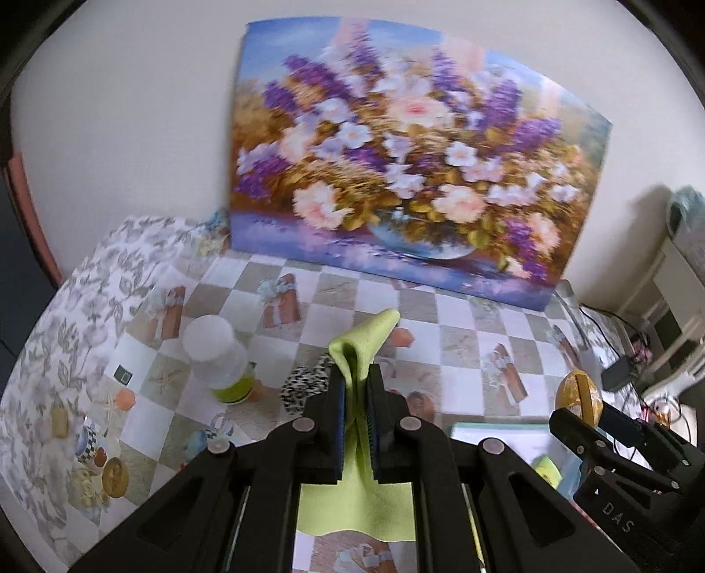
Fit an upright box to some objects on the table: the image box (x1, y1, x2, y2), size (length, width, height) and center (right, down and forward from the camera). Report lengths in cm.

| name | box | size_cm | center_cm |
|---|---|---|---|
| white plastic bottle | [182, 315, 254, 403] | [5.7, 5.1, 10.3] | [-13.0, 8.3, 24.1] |

